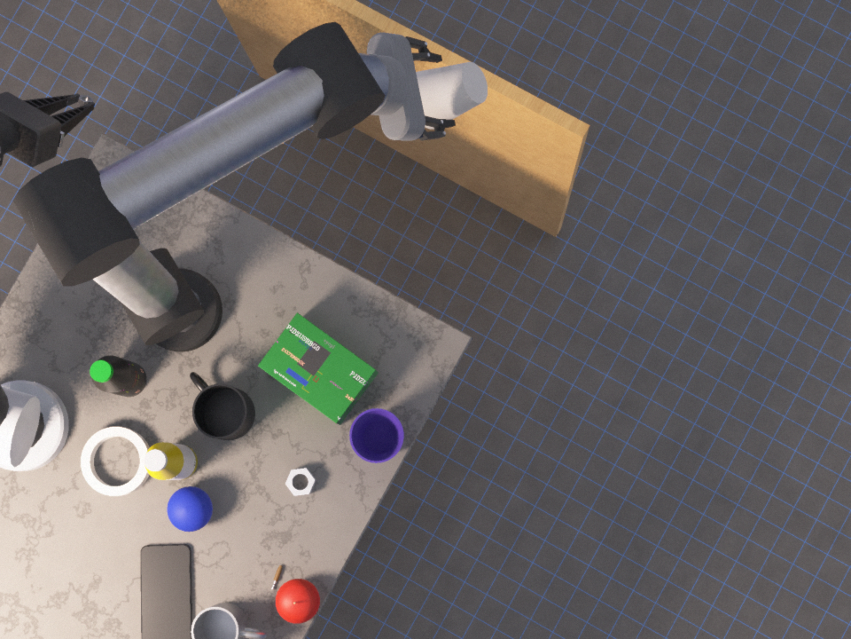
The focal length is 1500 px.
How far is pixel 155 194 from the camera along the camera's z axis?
63.93 inches

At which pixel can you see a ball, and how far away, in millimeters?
[190, 508], 2191 millimeters

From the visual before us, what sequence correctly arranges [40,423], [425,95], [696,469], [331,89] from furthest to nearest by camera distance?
[696,469] > [40,423] > [425,95] > [331,89]

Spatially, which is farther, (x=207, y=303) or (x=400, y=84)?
(x=207, y=303)

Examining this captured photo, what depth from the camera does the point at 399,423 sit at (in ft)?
7.159

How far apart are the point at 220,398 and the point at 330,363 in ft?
0.616

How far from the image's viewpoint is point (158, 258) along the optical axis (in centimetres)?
208.4

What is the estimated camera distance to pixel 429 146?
2764 mm

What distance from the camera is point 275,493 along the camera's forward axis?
2.254 m

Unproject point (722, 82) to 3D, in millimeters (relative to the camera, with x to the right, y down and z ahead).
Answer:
(586, -468, 2971)

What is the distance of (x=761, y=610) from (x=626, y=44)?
1129 millimetres

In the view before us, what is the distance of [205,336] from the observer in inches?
88.60

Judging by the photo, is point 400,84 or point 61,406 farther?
point 61,406

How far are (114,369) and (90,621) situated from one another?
39.9 cm

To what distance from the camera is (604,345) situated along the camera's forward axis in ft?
9.592

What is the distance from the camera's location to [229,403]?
2.268m

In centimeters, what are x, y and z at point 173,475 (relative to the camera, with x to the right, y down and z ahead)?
(-35.9, 22.1, 214.1)

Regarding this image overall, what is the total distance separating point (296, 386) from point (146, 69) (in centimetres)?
107.7
